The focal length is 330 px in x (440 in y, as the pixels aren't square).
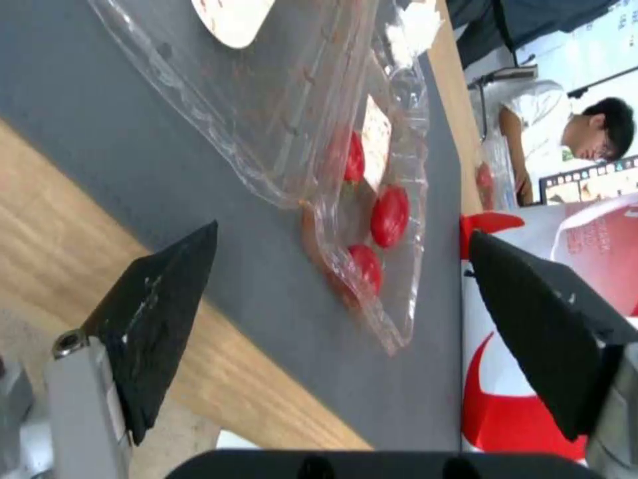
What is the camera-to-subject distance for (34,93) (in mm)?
85

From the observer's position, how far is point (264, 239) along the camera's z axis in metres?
0.15

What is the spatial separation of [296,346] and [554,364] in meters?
0.10

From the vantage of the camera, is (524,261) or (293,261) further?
(293,261)

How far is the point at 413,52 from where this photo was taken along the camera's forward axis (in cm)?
30.4

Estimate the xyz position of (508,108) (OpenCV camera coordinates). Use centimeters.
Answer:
(105.9, -55.6, 181.6)

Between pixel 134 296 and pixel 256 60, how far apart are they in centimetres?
11.0

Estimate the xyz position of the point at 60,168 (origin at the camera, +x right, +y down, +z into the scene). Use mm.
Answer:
(-72, -15, 88)

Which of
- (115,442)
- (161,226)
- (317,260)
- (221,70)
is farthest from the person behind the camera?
(317,260)

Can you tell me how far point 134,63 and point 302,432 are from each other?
133mm

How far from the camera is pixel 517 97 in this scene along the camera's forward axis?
6.006 feet

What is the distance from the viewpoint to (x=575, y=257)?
330 millimetres

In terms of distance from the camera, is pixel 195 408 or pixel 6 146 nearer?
pixel 6 146

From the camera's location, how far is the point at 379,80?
281 mm

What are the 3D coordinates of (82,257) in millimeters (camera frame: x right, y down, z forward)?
(-67, 4, 91)

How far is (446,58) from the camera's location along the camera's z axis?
0.56 meters

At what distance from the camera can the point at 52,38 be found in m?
0.09

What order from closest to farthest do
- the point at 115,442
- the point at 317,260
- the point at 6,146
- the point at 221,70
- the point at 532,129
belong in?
the point at 115,442 → the point at 6,146 → the point at 221,70 → the point at 317,260 → the point at 532,129

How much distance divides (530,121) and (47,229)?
2.20 meters

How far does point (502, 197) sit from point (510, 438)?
0.49 meters

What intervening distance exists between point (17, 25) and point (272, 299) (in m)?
0.11

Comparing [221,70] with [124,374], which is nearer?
[124,374]

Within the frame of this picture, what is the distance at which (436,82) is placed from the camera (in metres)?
0.47
